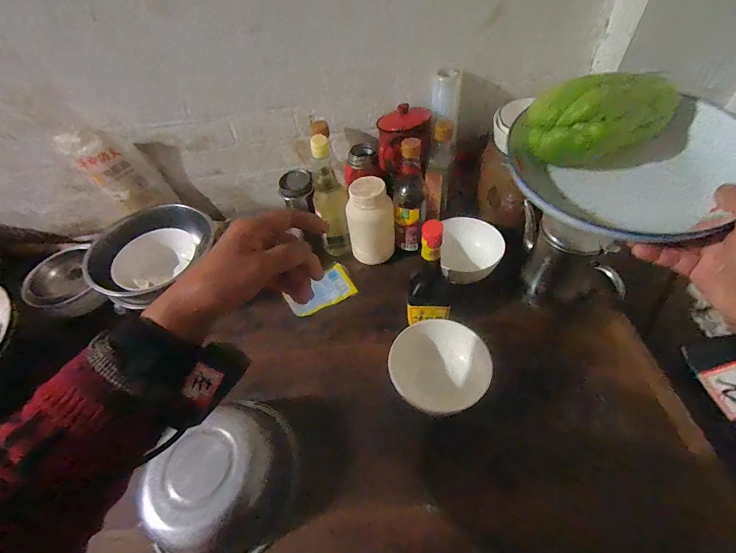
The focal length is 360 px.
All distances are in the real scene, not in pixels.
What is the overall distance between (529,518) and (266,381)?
41.4 centimetres

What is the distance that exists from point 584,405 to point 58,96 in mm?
921

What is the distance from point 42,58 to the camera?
0.504 m

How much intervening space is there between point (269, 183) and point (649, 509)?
78.4 centimetres

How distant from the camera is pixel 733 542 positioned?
36.9 cm

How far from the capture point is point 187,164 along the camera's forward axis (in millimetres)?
695

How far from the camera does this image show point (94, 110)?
0.577 metres

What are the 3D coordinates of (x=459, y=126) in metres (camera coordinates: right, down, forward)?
(0.172, -0.282, 0.672)

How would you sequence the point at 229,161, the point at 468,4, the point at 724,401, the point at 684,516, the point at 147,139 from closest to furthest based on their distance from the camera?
1. the point at 724,401
2. the point at 684,516
3. the point at 468,4
4. the point at 147,139
5. the point at 229,161

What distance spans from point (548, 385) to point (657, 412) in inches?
5.14

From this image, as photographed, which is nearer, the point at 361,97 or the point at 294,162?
the point at 361,97

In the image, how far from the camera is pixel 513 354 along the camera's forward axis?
0.556 m

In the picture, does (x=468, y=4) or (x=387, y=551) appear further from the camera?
(x=468, y=4)

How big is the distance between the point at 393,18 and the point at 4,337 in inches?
30.55

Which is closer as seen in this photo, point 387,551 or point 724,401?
point 724,401

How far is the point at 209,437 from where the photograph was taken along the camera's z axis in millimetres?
437

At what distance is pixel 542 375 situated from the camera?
539 millimetres

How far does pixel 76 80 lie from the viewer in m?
0.541

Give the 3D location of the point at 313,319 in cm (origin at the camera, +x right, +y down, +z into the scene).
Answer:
(-9.9, 7.8, 64.8)

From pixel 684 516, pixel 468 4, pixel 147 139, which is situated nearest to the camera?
pixel 684 516

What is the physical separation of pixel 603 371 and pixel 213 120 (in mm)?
752

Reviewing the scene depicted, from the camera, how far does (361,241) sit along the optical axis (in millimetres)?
674

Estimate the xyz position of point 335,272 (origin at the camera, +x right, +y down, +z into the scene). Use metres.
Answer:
(-0.064, -0.008, 0.696)
